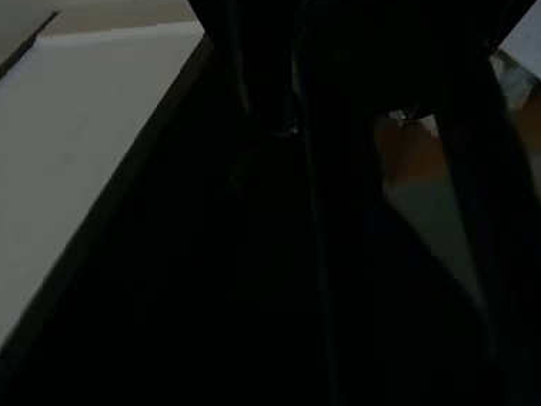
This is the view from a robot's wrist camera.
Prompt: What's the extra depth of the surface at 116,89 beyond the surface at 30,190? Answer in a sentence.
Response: It's 10.3 centimetres farther away.

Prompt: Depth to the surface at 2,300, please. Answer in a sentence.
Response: It's roughly 49.0 centimetres from the lens.

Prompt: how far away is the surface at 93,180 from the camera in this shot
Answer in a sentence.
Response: The surface at 93,180 sits about 57.7 centimetres away.

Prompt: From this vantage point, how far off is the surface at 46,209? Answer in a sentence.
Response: Its depth is about 56.6 centimetres.

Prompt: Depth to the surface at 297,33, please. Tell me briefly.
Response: Approximately 6.6 centimetres.

